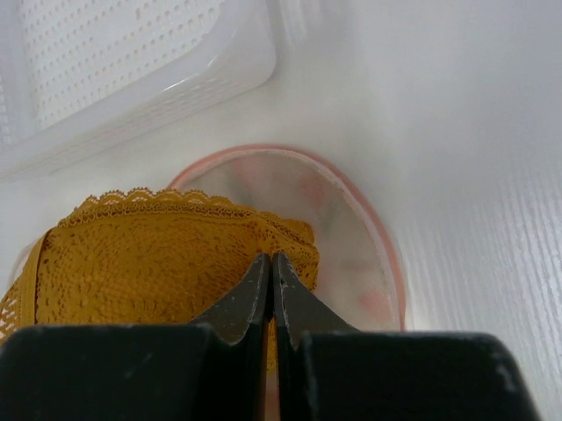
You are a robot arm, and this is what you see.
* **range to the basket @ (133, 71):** 29 cm.
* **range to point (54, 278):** 14 cm.
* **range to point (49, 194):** 34 cm.
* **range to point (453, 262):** 19 cm.
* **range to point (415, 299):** 20 cm.
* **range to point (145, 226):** 15 cm.
